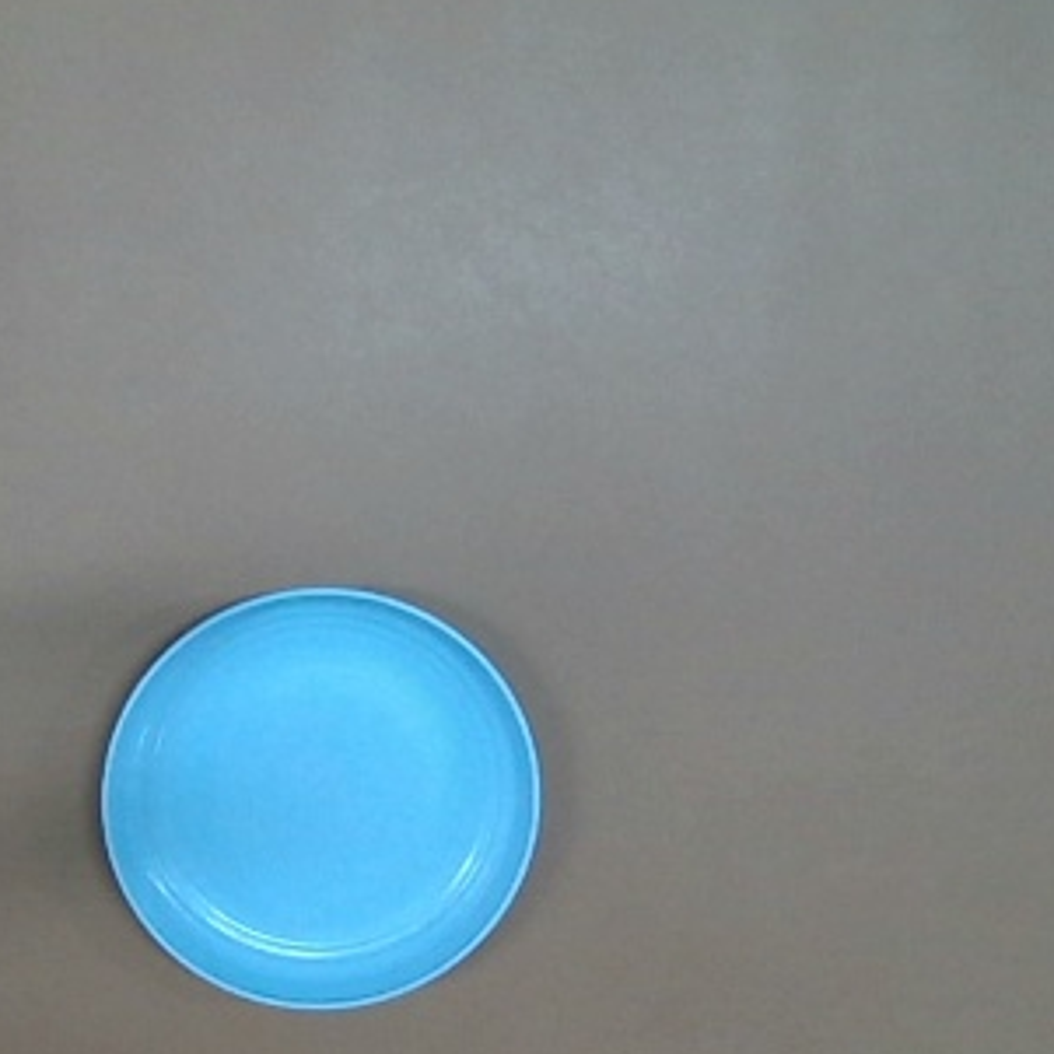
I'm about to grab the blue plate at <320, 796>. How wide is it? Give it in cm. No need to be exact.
20

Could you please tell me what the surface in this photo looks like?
A plain, flat grey-brown surface.

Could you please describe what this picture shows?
A shiny, round blue dish with a pale rim sits empty towards the lower left of a plain grey-brown surface.

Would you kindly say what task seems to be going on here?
No task is clearly under way, as nothing in view is being held or moved.

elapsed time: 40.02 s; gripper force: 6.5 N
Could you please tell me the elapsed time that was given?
40.02 s

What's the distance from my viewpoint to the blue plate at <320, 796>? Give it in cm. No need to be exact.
63

